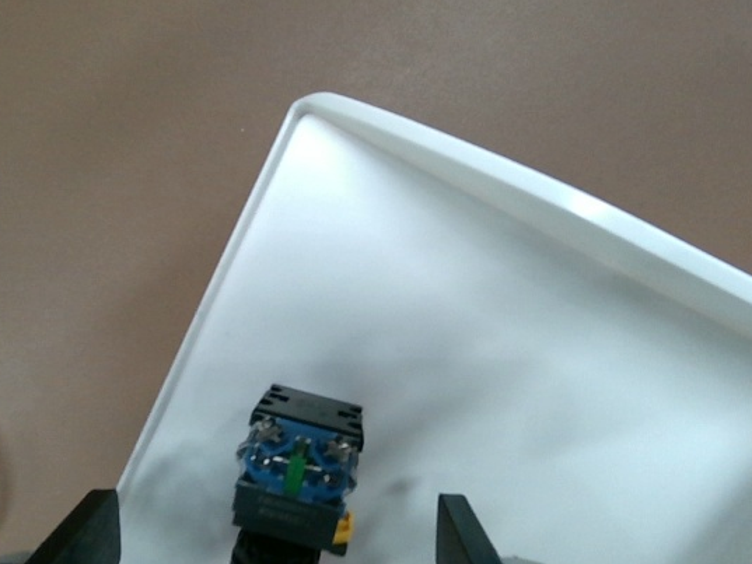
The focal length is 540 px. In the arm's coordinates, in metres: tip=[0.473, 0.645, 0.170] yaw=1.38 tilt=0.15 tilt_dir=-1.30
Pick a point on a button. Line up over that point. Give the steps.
Button: pixel (293, 483)
Spot straight below the gripper: (283, 503)
Error right in the picture ≈ 0.003 m
Error up in the picture ≈ 0.007 m
Picture right, in the arm's axes = (cos(yaw), sin(yaw)) = (cos(1.38), sin(1.38)) = (0.190, 0.982)
Picture up, in the arm's axes = (-sin(yaw), cos(yaw)) = (-0.982, 0.190)
Move = error right · picture right + error up · picture up = 0.003 · (0.190, 0.982) + 0.007 · (-0.982, 0.190) = (-0.006, 0.004) m
Target = tip + move = (0.473, 0.645) + (-0.006, 0.004) = (0.467, 0.649) m
Distance to move = √((-0.006)² + 0.004²) = 0.007 m
Lined up before moving (within 0.02 m)? 0.007 < 0.02, so yes
